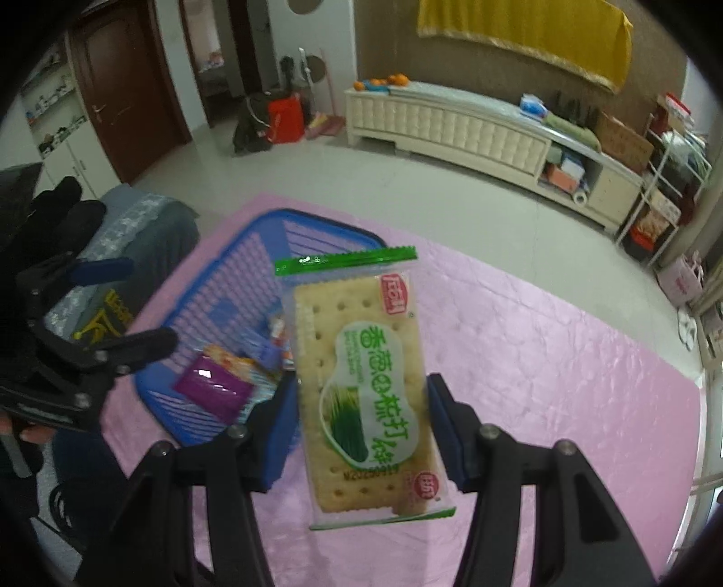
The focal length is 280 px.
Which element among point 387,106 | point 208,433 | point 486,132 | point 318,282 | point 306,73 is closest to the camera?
point 318,282

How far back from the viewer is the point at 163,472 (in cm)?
5.2

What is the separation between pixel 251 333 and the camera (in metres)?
0.324

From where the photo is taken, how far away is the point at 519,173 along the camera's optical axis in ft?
3.805

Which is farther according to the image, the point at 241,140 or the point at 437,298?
the point at 241,140

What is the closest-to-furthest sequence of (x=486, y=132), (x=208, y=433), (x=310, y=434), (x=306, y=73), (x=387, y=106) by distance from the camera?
(x=310, y=434)
(x=208, y=433)
(x=486, y=132)
(x=387, y=106)
(x=306, y=73)

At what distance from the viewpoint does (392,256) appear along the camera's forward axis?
127 millimetres

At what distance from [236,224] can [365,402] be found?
1.669 ft

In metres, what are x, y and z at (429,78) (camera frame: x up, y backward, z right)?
(1.395, -1.223, 0.409)

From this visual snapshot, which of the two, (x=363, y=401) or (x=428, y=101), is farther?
(x=428, y=101)

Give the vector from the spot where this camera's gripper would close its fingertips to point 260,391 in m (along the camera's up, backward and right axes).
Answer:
(-0.049, -0.126, -0.103)

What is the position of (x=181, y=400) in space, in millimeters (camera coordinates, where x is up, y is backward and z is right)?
(-99, -235, -192)

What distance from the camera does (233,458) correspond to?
62mm

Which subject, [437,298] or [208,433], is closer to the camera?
[208,433]

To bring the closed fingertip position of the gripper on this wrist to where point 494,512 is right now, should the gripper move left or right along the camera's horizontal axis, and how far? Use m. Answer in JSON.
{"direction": "right", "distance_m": 0.028}

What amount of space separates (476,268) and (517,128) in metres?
1.138

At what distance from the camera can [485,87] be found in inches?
43.58

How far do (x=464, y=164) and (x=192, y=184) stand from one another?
1.703 metres

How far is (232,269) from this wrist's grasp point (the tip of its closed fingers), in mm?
239

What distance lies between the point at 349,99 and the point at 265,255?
1446 mm

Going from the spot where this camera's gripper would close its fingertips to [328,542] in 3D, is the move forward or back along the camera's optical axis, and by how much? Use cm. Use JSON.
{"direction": "forward", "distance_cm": 8.7}

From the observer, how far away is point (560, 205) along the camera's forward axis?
1189 mm

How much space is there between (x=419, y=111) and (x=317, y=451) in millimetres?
1543

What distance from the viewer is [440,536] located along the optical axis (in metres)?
0.214

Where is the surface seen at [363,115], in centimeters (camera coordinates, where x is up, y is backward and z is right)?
(109.9, -131.5, 0.3)

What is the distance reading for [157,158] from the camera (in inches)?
72.35

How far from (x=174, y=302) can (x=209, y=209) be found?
1.134 m
